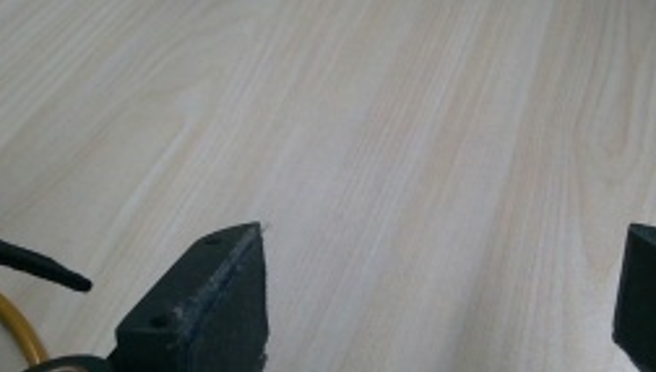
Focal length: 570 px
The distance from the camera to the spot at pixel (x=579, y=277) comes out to 17.1 cm.
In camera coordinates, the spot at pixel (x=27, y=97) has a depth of 24.6 cm.
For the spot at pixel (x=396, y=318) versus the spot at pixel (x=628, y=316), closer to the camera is the spot at pixel (x=628, y=316).
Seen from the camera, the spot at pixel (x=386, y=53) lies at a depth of 24.3 cm.
